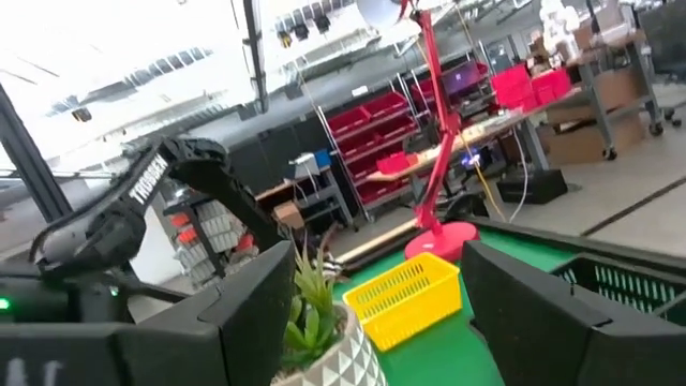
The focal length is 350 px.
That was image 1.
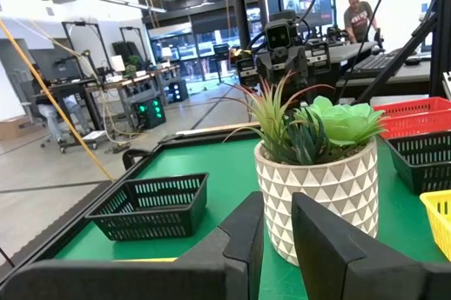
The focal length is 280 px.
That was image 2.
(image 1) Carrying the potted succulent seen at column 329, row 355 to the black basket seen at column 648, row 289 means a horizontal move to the right in the frame.
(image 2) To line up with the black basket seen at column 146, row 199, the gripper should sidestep left.
